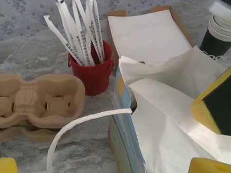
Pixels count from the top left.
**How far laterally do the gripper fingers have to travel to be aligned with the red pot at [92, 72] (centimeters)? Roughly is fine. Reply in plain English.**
In the left-right direction, the red pot at [92, 72] is displaced from the claw by 2 cm to the left.

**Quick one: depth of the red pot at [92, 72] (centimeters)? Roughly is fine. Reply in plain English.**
The red pot at [92, 72] has a depth from the camera of 46 cm.

